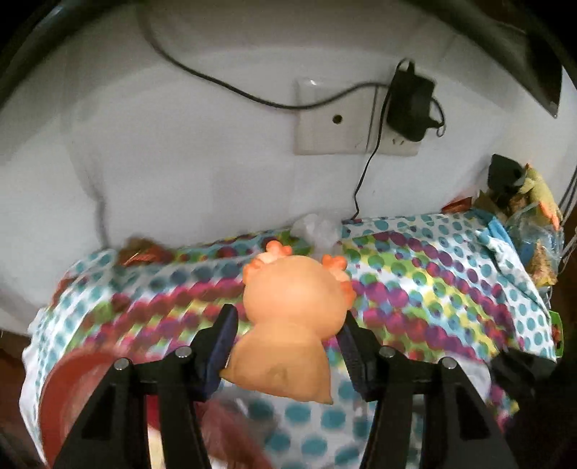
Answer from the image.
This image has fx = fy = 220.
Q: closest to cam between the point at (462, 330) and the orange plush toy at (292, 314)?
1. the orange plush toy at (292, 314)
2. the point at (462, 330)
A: 1
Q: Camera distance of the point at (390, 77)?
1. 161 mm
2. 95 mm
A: 1
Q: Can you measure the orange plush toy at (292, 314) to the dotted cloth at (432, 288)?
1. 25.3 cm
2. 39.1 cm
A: 1
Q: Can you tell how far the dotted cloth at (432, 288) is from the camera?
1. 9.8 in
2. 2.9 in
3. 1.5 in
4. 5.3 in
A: 1
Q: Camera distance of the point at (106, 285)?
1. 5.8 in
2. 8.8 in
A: 2
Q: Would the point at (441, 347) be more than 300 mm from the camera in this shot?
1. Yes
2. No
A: 2
